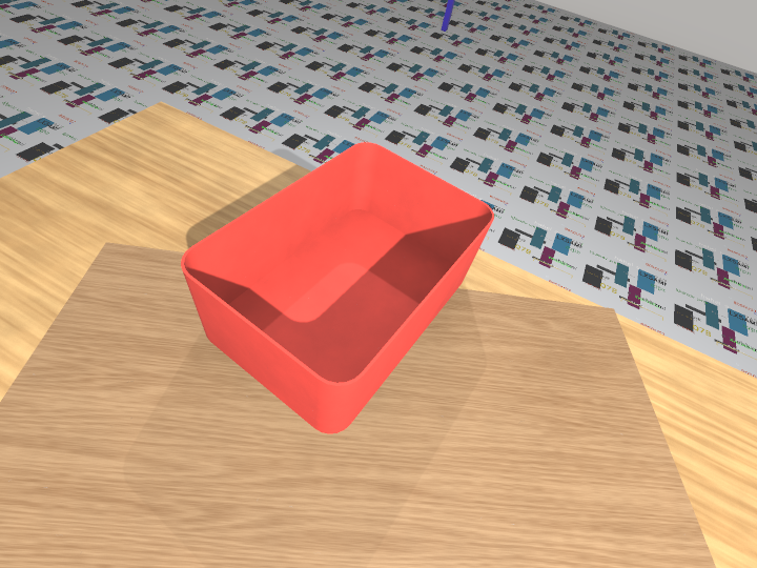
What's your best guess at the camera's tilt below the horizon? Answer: 51 degrees.
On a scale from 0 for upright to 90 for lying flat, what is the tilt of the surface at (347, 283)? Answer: 90 degrees.
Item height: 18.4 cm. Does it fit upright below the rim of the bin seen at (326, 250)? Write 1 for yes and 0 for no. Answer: 0
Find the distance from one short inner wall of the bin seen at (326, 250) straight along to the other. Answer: 24.3 cm.
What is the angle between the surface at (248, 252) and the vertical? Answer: 0 degrees.
